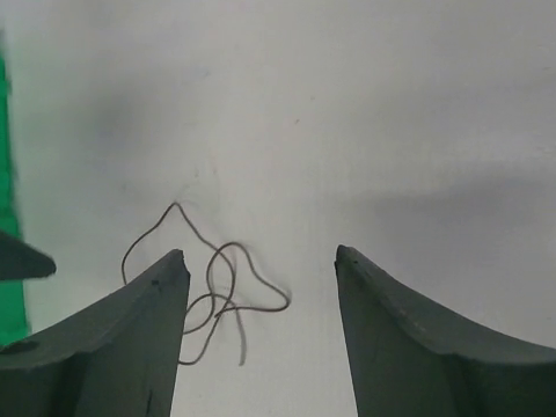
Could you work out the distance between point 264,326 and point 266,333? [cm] I'd say 0.5 cm.
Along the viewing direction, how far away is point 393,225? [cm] Close to 24.6 cm.
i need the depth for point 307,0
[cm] Somewhere near 26.2 cm.
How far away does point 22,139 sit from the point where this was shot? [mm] The depth is 425 mm.
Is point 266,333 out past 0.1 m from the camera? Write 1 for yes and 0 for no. 1
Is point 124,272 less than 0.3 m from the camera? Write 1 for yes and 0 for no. 0
